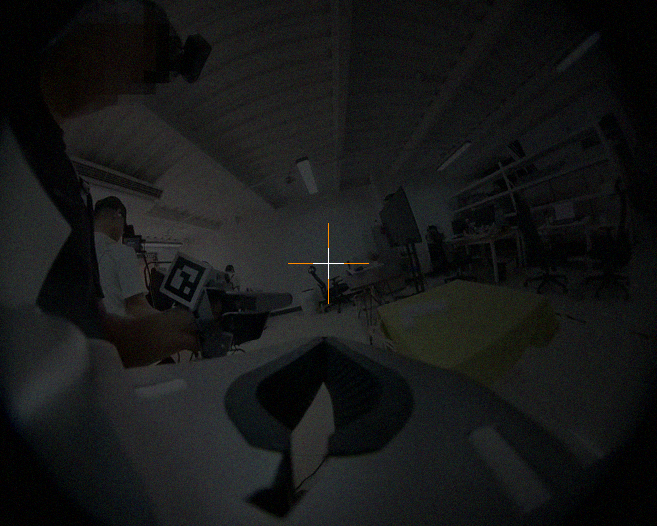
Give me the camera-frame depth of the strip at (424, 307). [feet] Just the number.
2
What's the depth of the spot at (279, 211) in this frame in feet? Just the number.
12
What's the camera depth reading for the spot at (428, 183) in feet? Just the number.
11
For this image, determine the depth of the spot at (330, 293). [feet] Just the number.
10
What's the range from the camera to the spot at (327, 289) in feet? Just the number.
11
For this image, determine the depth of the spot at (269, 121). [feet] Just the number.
5
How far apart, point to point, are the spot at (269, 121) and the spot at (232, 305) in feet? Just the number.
7
